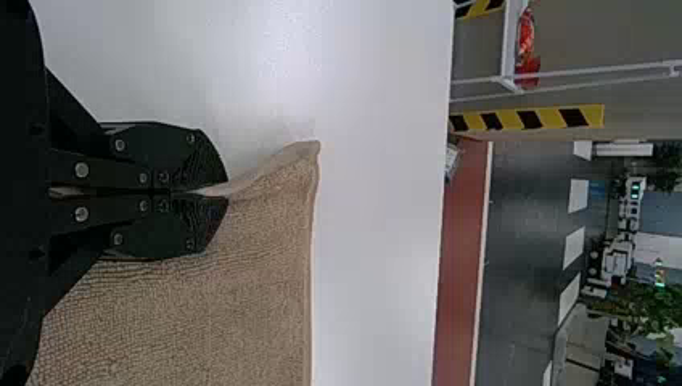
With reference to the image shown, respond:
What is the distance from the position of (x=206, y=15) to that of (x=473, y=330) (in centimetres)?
313.6

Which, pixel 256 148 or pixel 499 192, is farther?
pixel 499 192

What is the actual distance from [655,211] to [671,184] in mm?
874

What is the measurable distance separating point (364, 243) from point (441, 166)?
0.476 ft

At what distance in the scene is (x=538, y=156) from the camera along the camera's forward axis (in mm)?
3825

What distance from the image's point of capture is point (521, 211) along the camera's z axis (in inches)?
138.91

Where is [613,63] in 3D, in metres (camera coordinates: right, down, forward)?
(1.186, -0.558, 1.501)

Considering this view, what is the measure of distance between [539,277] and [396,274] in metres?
4.706

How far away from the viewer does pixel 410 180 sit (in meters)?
0.354

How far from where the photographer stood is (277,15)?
22.6 cm

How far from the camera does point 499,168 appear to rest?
2.938 meters

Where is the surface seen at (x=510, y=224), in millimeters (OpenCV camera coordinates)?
(1594, 310, 3266)

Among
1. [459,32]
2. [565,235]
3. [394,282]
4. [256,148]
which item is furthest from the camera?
[565,235]

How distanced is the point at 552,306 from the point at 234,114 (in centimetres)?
599.4

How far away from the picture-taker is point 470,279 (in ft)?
8.913

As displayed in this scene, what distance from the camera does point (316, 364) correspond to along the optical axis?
27.7 centimetres

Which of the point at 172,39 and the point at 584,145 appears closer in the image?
the point at 172,39

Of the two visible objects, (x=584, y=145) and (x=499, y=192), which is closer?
(x=499, y=192)

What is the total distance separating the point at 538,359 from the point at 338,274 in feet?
18.068

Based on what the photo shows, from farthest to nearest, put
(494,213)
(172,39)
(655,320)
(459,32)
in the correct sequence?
(655,320), (494,213), (459,32), (172,39)

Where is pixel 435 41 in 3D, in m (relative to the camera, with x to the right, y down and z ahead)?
(0.099, -0.159, 0.367)

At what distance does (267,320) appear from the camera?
9.23 inches

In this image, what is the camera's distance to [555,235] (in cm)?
485.0
